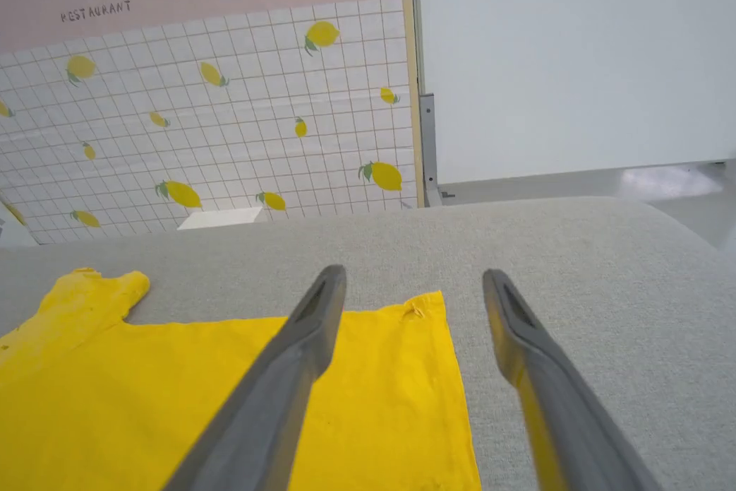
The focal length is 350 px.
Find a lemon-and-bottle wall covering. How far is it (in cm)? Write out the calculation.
Position in the image: (135, 126)
Edges: (171, 22), (189, 212)
Apparent span = sqrt((189 - 171)^2 + (212 - 22)^2) = 191 px
Physical span ≈ 49.0 cm
Distance from the camera = focal length * physical span / apparent span = 350 * 49.0 / 191 = 89.8 cm
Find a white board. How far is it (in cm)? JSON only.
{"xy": [581, 80], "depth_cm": 101.6}
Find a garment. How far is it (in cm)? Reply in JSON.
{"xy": [88, 396], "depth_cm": 26.6}
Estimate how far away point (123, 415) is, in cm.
25.2
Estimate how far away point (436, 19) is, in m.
0.919
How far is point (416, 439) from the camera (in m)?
0.225
